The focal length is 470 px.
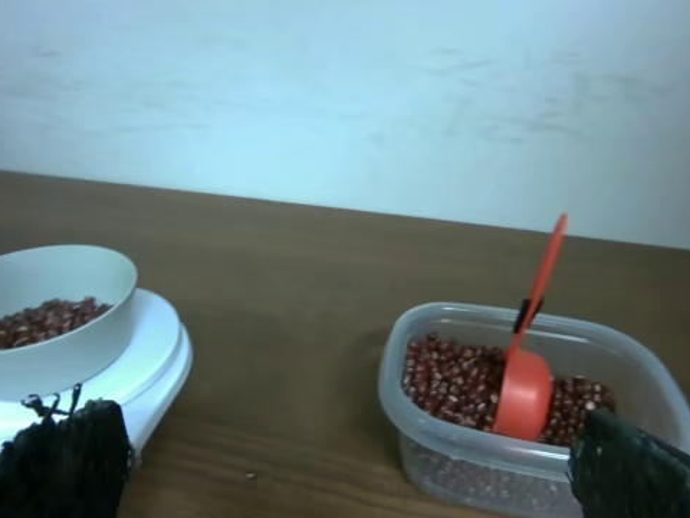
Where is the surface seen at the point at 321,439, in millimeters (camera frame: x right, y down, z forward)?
(-15, 118, 304)

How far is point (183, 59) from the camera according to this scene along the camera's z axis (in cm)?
59.5

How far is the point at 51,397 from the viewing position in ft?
0.898

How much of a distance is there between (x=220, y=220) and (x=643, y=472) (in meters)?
0.566

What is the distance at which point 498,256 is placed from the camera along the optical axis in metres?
0.538

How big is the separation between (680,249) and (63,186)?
840mm

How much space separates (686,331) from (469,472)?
1.040 ft

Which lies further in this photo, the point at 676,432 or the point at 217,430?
the point at 217,430

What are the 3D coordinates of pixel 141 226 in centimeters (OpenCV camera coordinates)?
(-24.5, -3.9, 56.8)

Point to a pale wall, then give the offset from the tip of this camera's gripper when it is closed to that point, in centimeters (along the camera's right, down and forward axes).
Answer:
(331,87), offset (-1.9, -24.7, 48.0)

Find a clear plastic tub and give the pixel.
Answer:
(532, 453)

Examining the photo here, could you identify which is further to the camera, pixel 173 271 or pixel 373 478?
pixel 173 271

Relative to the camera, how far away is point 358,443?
0.302 metres

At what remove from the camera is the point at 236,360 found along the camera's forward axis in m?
0.366

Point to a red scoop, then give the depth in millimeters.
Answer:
[531, 366], 270 millimeters

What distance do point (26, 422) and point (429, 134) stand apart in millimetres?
491

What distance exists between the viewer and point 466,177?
1.955 feet

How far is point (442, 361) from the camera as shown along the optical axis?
0.945 feet

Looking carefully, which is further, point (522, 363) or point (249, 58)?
point (249, 58)

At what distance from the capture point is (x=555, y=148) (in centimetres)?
55.8

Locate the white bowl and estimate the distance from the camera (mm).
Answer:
(23, 312), 330 mm

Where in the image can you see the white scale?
(154, 353)
